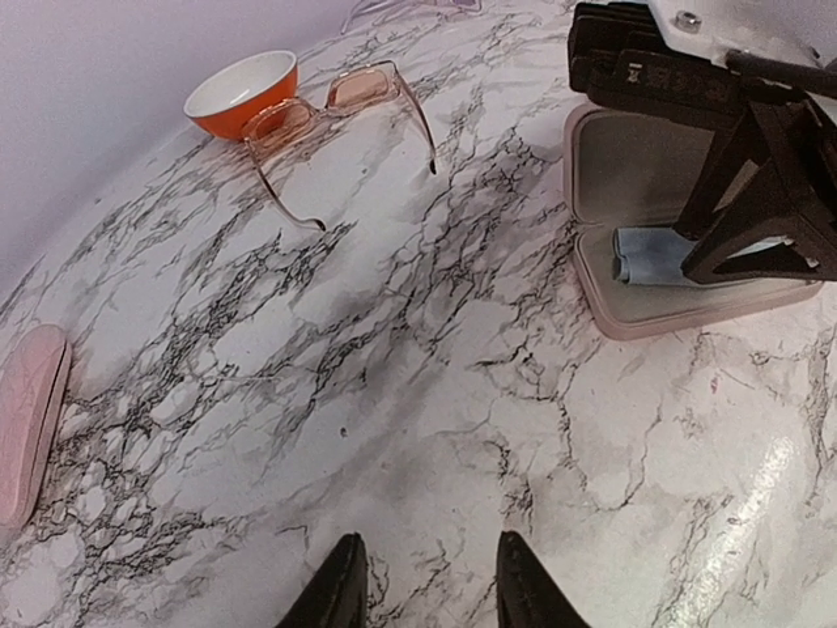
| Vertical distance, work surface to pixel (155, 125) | 0.7 in |
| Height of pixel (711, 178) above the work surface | 3.2 in |
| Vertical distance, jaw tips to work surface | 3.7 in |
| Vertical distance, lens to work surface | 7.9 in |
